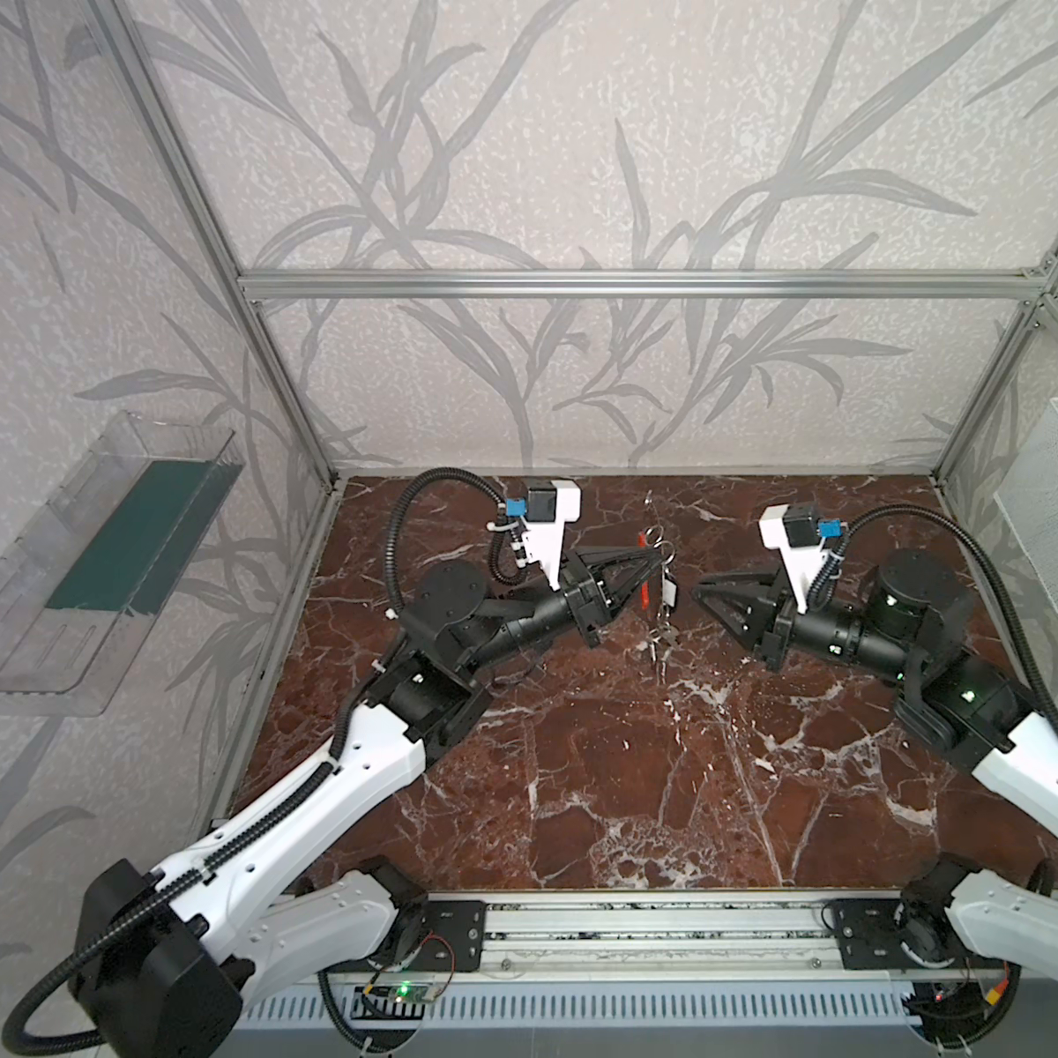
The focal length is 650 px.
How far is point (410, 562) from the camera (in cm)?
111.0
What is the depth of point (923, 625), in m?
0.503
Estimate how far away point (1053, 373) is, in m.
0.994
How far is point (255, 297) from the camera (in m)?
0.971
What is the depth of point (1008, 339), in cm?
105.0
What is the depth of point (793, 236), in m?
0.943
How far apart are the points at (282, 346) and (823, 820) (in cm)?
107.7
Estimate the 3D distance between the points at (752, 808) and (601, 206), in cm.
84.4
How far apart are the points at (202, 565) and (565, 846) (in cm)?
63.8
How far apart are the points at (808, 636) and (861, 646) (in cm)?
4.5
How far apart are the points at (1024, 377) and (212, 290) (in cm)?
126.5
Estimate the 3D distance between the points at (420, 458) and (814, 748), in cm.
87.1
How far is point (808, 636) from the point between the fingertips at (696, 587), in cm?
11.6
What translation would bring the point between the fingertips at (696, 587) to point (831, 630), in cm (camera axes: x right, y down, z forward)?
10.9, 3.2, -7.0
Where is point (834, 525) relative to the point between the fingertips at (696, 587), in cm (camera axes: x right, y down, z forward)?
10.3, -6.0, -9.4
